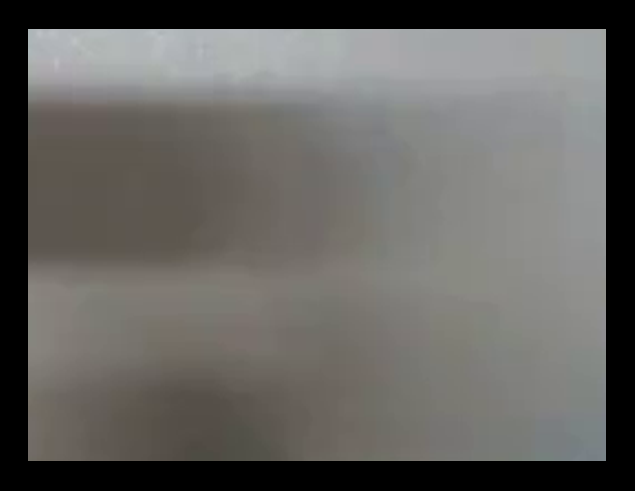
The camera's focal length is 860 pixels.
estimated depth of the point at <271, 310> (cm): 16
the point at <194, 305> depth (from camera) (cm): 15
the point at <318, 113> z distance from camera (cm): 15
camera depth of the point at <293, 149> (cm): 15
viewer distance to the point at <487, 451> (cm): 17
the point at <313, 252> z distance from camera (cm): 16
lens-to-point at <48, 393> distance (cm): 15
